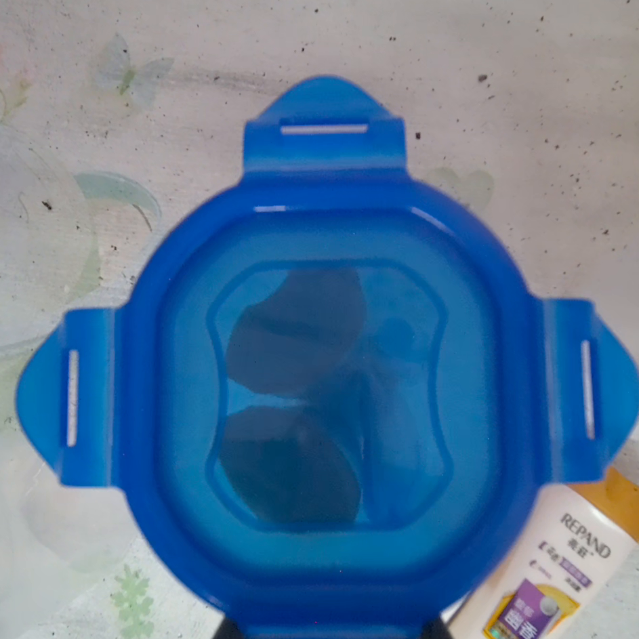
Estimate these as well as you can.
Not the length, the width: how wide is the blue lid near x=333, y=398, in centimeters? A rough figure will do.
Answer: 9 centimeters
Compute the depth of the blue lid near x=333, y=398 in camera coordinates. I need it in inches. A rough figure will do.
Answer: 4 inches
